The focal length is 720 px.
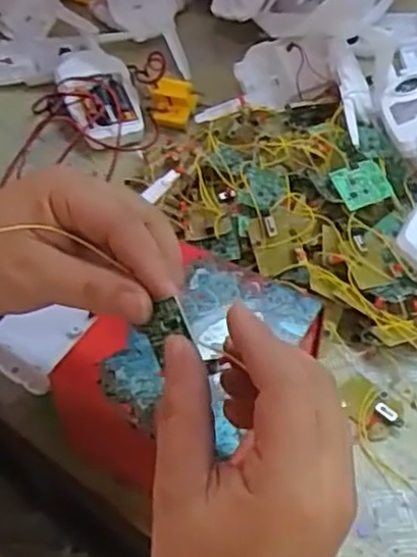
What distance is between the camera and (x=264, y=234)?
509 mm

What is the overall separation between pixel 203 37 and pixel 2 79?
21.6 cm

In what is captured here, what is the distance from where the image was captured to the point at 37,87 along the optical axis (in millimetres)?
682

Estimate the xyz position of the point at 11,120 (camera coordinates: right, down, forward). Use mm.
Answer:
(-184, -148, 679)

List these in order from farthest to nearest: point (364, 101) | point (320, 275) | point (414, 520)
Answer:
point (364, 101)
point (320, 275)
point (414, 520)

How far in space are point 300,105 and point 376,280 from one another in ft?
0.706

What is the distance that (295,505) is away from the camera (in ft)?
0.758

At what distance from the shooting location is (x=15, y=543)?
1.855ft

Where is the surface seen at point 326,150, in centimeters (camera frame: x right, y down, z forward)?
(9.5, -10.2, 56.5)

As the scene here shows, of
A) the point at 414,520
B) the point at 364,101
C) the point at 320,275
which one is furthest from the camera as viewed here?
the point at 364,101

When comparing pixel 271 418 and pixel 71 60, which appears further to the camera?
pixel 71 60

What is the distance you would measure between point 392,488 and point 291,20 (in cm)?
42.5

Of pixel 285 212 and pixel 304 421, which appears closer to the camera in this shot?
pixel 304 421

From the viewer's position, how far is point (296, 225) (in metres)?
0.518

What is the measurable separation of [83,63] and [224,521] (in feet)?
1.694

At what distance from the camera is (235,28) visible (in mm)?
729

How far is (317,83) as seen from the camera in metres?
0.657

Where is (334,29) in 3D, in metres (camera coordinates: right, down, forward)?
(0.114, -0.225, 0.634)

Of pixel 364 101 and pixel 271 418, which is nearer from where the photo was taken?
pixel 271 418

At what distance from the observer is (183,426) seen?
0.842 feet

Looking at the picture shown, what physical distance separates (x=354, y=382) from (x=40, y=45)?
1.509 feet

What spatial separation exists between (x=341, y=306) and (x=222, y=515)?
11.18 inches

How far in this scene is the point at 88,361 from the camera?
0.386 metres
